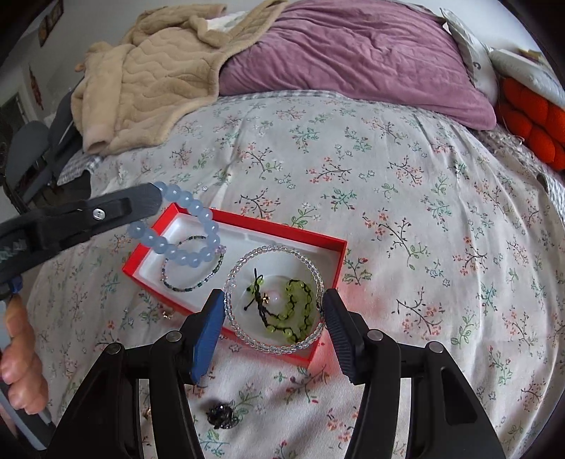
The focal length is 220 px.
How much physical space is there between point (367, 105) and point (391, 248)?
12.26 inches

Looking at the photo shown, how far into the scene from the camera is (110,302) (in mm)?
200

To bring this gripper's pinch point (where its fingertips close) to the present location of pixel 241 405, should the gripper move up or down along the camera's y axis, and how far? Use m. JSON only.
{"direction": "down", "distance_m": 0.100}

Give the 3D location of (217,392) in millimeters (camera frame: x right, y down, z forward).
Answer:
(-49, 129, 144)

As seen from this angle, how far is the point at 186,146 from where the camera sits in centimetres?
35.9

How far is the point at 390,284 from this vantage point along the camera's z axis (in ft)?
0.598

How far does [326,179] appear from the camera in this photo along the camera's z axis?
0.904ft

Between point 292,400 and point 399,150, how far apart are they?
13.35 inches

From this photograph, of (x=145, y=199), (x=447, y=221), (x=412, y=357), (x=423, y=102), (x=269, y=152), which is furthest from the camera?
(x=423, y=102)

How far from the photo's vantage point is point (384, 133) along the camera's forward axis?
0.287 meters

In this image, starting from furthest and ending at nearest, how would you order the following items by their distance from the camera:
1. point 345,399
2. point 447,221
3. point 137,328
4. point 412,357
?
1. point 447,221
2. point 137,328
3. point 345,399
4. point 412,357

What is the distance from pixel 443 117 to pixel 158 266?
2.012 ft

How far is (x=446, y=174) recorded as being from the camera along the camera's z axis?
23.6 centimetres

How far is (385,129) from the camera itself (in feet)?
0.954

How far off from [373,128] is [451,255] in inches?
9.03

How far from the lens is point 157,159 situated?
381 millimetres

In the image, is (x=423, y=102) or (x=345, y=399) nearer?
(x=345, y=399)

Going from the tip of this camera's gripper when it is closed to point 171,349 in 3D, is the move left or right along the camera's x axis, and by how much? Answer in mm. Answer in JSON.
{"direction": "left", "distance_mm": 40}

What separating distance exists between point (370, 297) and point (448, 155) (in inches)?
10.63

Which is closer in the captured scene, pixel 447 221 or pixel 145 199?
pixel 145 199

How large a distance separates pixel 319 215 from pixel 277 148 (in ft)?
0.459

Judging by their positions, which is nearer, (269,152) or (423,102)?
(269,152)

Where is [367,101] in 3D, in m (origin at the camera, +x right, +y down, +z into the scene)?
(0.221, -0.335, 0.418)

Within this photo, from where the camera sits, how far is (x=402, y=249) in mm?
200

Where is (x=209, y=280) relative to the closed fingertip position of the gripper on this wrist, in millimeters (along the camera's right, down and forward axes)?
(-57, -2, 42)

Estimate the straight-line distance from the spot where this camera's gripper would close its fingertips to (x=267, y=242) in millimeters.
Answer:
68

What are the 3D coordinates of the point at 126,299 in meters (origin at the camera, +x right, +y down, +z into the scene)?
(-0.174, 0.070, 0.201)
